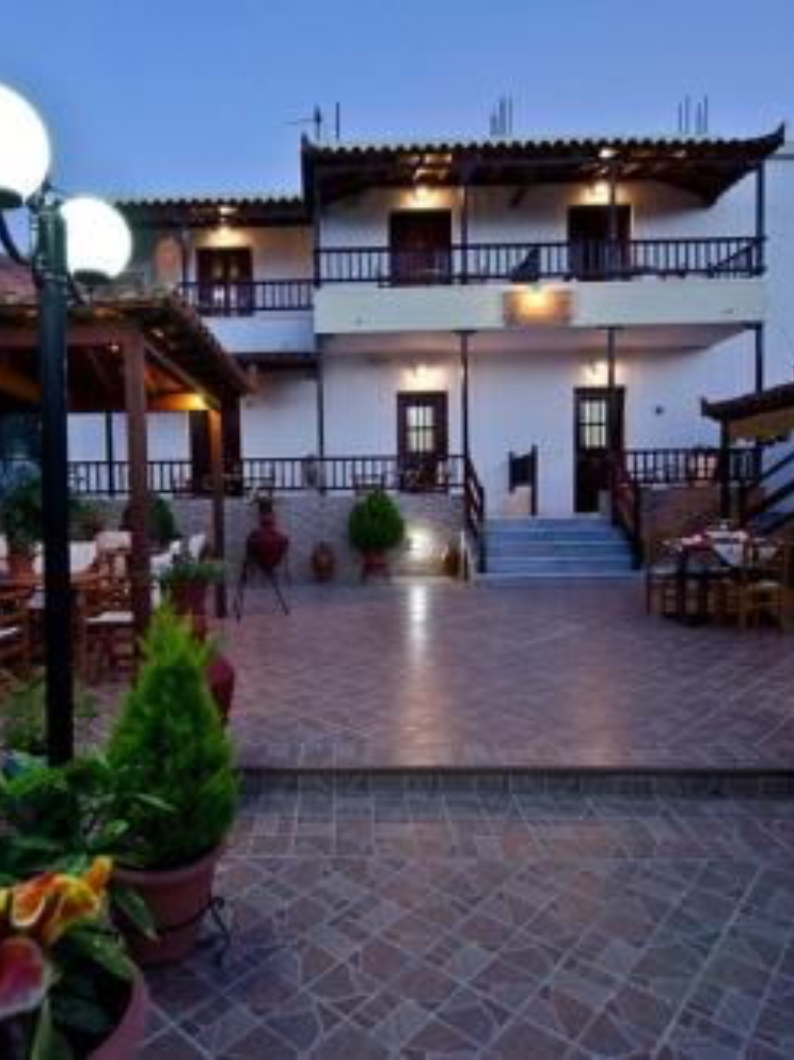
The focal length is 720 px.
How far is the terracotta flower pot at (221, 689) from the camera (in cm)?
382.9
